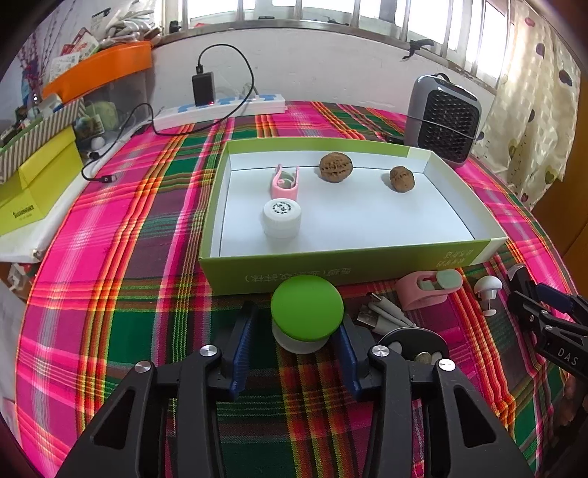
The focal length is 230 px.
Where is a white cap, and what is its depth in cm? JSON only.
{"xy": [282, 214], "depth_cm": 14.9}
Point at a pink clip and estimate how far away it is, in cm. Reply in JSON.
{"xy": [284, 185], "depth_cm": 18.8}
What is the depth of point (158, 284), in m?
0.133
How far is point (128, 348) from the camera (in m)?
0.102
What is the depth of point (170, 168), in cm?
22.5
